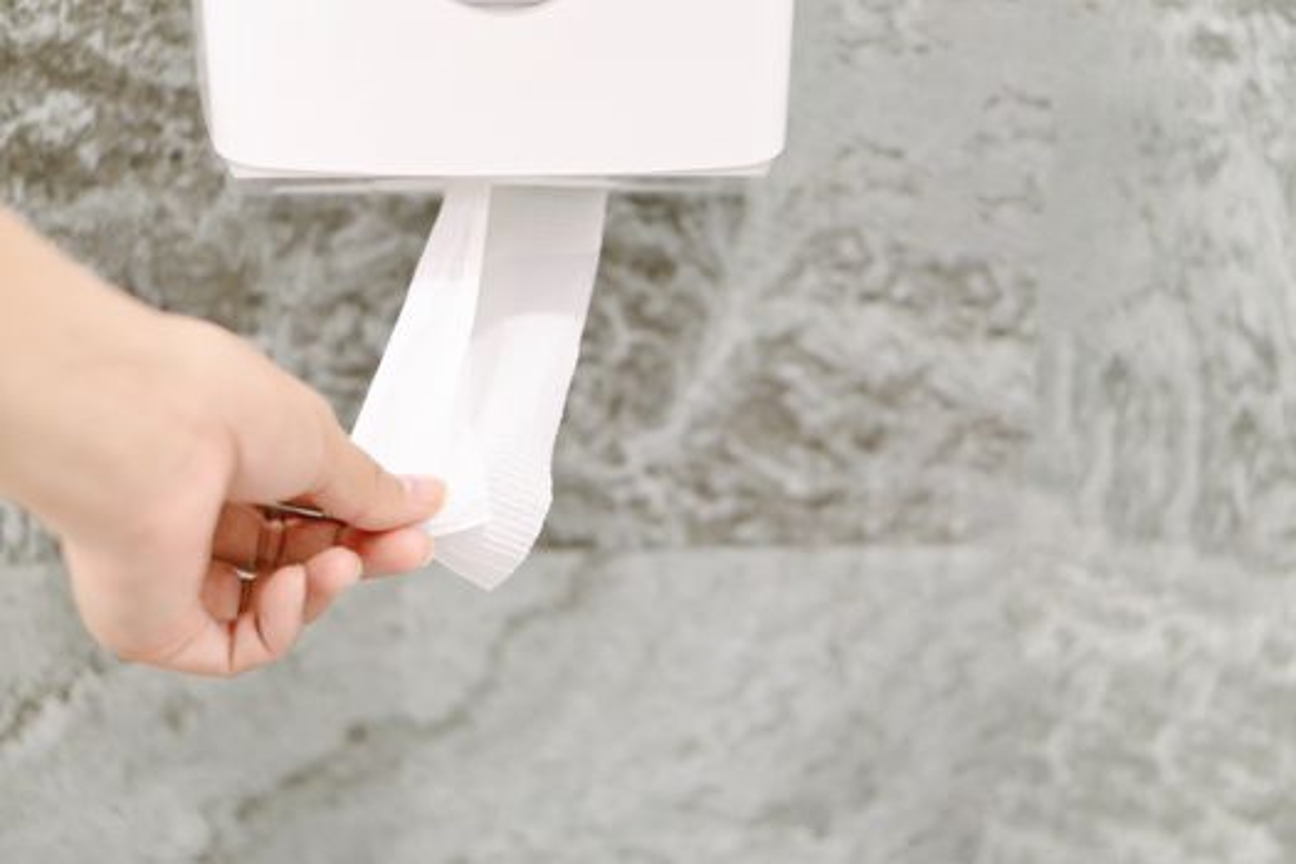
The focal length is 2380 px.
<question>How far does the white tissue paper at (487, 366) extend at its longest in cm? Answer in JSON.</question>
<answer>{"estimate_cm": 17.0}</answer>
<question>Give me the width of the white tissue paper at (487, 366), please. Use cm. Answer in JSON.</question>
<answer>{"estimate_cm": 8.1}</answer>
